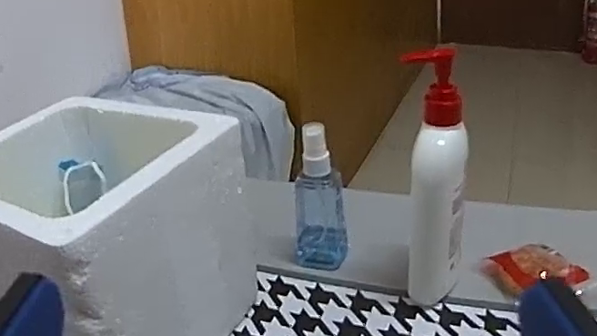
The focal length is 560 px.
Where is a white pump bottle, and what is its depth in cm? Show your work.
Position in the image: (438, 201)
Endpoints: (410, 176), (466, 175)
Apparent span = √((466 - 410)² + (176 - 175)²) = 56 px
Physical span ≈ 4.1 cm
Distance from the camera = focal length × physical span / apparent span = 560 × 4.1 / 56 = 41.0 cm
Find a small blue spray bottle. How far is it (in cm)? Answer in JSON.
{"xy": [320, 201], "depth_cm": 46.1}
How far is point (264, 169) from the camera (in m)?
1.493
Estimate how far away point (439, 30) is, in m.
3.840
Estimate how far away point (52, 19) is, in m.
1.440
